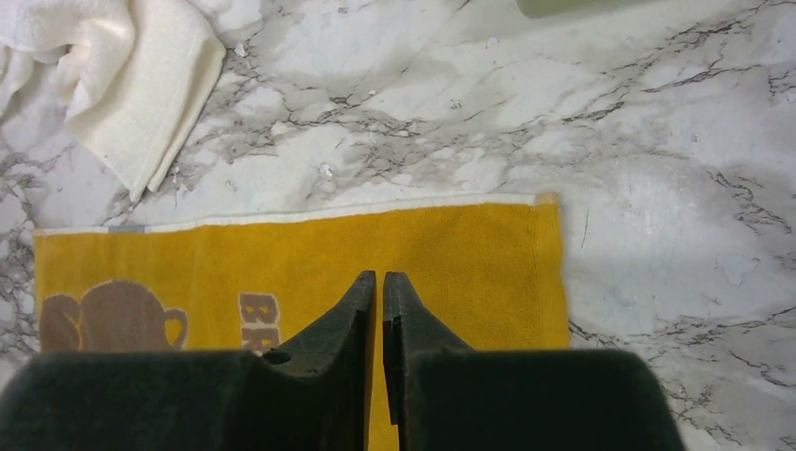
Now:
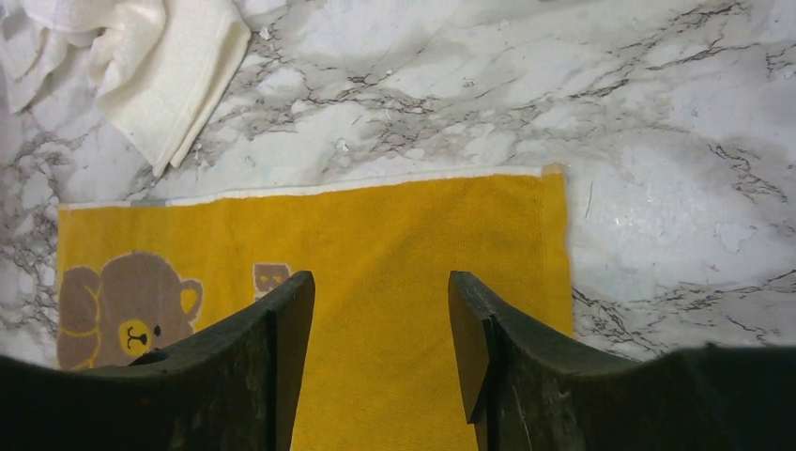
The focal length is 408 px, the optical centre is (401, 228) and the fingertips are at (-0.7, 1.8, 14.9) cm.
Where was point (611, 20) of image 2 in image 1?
[605, 38]
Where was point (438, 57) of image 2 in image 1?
[423, 77]
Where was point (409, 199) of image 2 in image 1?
[397, 228]
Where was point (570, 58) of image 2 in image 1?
[562, 79]
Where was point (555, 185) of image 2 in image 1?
[549, 215]
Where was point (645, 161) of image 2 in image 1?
[643, 188]
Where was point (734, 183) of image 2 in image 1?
[736, 213]
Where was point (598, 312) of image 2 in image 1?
[596, 346]
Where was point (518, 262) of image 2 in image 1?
[513, 295]
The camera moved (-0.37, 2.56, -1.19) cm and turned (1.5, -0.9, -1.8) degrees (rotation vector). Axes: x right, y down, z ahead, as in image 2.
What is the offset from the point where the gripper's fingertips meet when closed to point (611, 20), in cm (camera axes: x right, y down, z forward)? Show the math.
Same point in image 1: (605, 38)
Lens distortion: small
Without the rotation = (605, 38) rotated by (-1.5, 0.9, 1.8) degrees = (616, 56)
Shift in y = 56 - 20 = 36 px
Pixels from centre = 56 - 228 = -172 px
Depth = (focal length * move down - pixels from centre * move ahead) / shift = (408 * 2.56 - (-172) * (-1.19)) / 36 = (1044.48 - 204.68) / 36 = 839.8 / 36 = 23.3 cm
Right of the camera: about 12.2 cm
Down from the camera: about -12.1 cm
Offset = (right, down, depth) - fingertips = (12.2, -12.1, 23.3) - (-0.7, 1.8, 14.9) = (12.9, -13.9, 8.4) cm
Would the fingertips close on that exact spot? no
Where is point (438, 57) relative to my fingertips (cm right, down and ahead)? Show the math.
Same point in image 1: (423, 77)
Lens distortion: small
Without the rotation = (423, 77) rotated by (-1.5, 0.9, 1.8) degrees = (434, 90)
Shift in y = 90 - 57 = 33 px
Pixels from centre = 90 - 228 = -138 px
Depth = (focal length * move down - pixels from centre * move ahead) / shift = (408 * 2.56 - (-138) * (-1.19)) / 33 = (1044.48 - 164.22) / 33 = 880.26 / 33 = 26.7 cm
Right of the camera = (x - centre x) * depth / focal length = (438 - 401) * 26.7 / 408 = 2.4 cm
Down from the camera = (y - centre y) * depth / focal length = (57 - 228) * 26.7 / 408 = -11.2 cm
Offset = (right, down, depth) - fingertips = (2.4, -11.2, 26.7) - (-0.7, 1.8, 14.9) = (3.1, -13.0, 11.8) cm
Would the fingertips close on that exact spot? no
